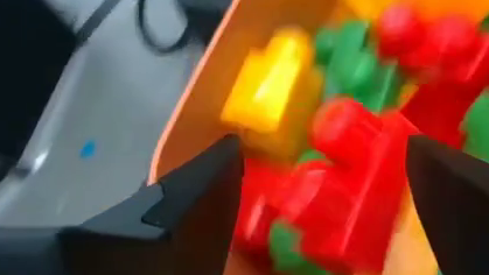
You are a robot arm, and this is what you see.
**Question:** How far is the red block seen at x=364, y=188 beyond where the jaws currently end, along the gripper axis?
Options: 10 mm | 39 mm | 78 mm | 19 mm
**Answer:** 39 mm

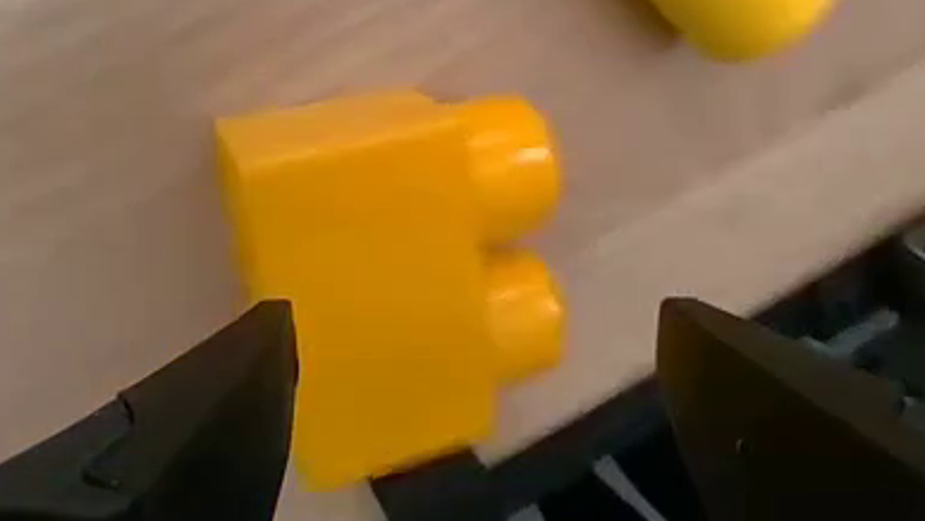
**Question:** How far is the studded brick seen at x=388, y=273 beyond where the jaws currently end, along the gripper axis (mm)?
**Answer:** 18 mm

